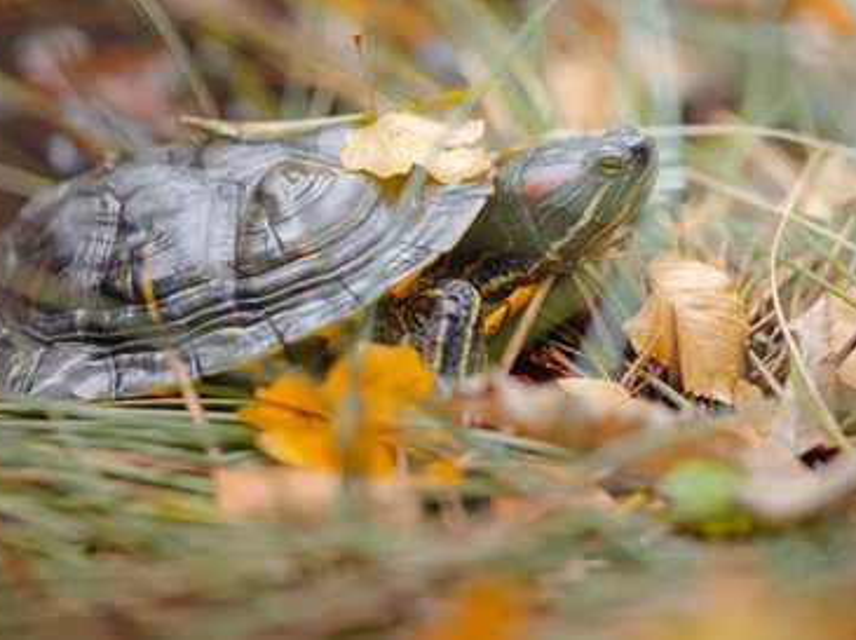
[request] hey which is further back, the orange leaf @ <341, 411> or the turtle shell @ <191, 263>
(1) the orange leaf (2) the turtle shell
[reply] (2)
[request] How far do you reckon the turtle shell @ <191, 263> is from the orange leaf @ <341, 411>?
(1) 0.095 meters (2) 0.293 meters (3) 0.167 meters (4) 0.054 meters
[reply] (1)
